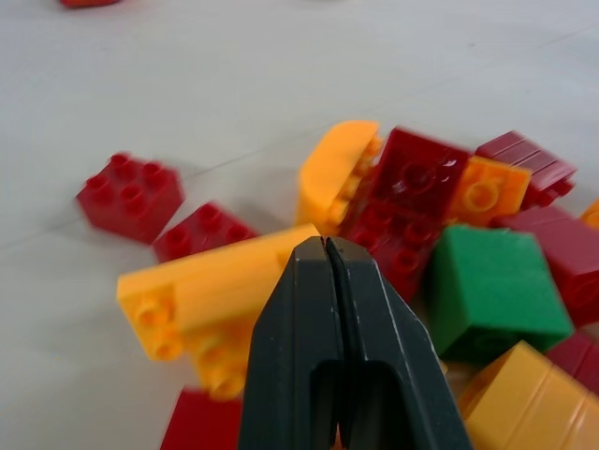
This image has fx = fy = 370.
### What's the camera's distance to the long yellow-orange brick @ (207, 286), in cm? Digits only.
10.8

### What's the range from the camera to the spot at (255, 194), in cm? Digits only.
17.3

### Quick one: depth of the spot at (158, 341), in cm? Digits only.
11.4

